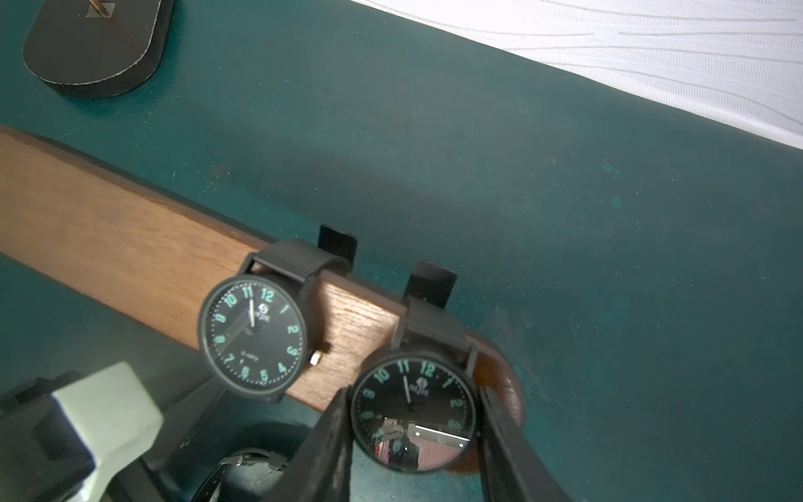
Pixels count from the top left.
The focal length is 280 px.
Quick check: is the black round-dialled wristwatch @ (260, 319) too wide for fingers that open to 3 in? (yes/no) no
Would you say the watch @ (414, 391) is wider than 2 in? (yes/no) no
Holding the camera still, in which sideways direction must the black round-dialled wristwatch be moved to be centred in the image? right
